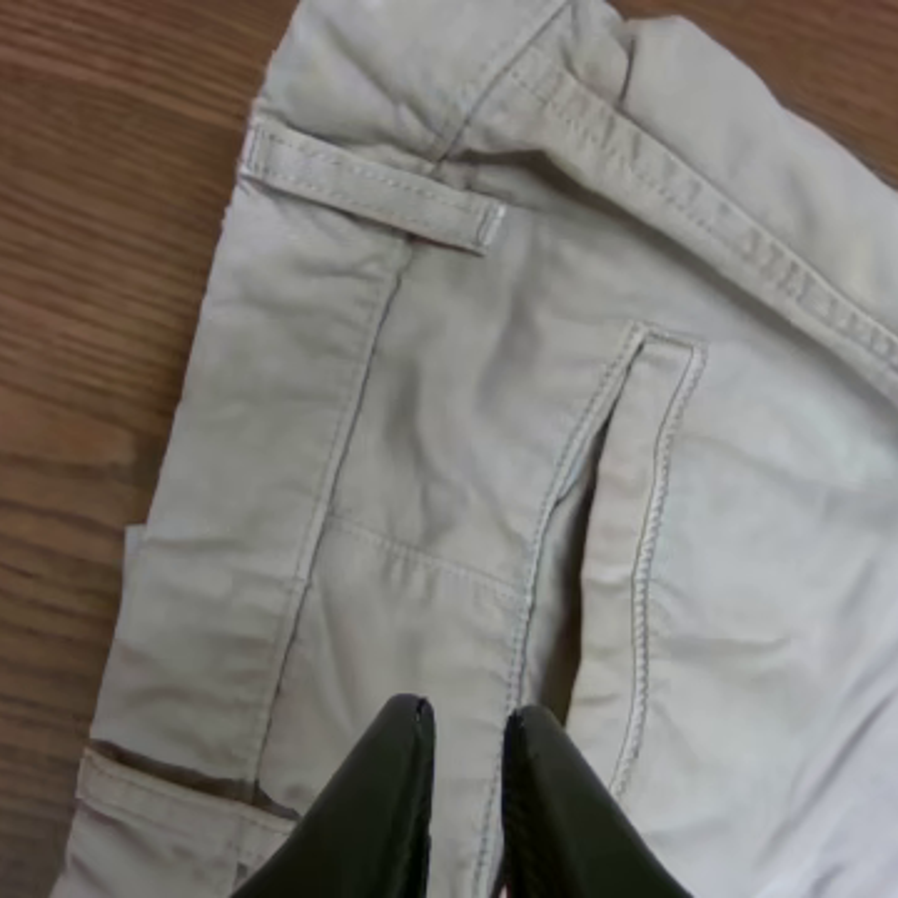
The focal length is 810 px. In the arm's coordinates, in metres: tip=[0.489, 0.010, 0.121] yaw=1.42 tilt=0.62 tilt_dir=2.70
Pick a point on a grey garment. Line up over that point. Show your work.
Grey garment: at (647, 450)
Going straight down, the gripper lands at: (395, 657)
Error right in the image ≈ 0.054 m
Error up in the image ≈ 0.046 m
Image right, in the arm's axes = (cos(yaw), sin(yaw)) = (cos(1.42), sin(1.42)) = (0.150, 0.989)
Image up, in the arm's axes = (-sin(yaw), cos(yaw)) = (-0.989, 0.150)
Move = error right * image right + error up * image up = 0.054 * (0.150, 0.989) + 0.046 * (-0.989, 0.150) = (-0.037, 0.060) m
Target = tip + move = (0.489, 0.010) + (-0.037, 0.060) = (0.452, 0.070) m
Distance to move = sqrt((-0.037)^2 + 0.060^2) = 0.070 m
Lined up already (within 0.02 m)? 0.070 >= 0.02, so no
